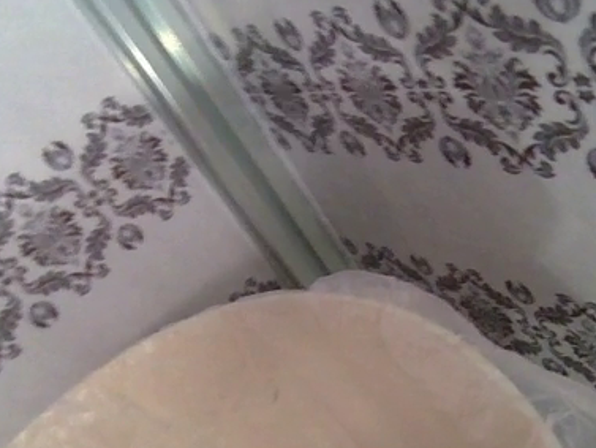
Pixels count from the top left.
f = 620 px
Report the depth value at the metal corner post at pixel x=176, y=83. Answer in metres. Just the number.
0.310
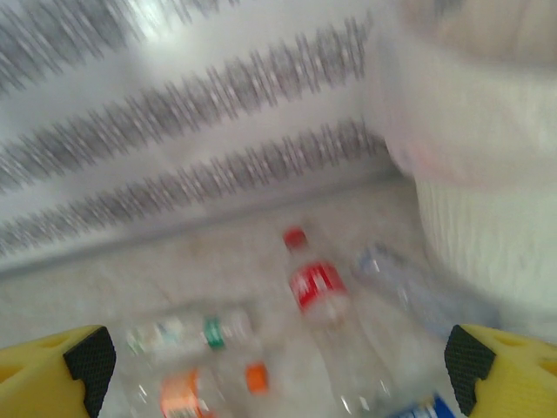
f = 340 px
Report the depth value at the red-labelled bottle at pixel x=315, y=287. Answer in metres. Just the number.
0.391
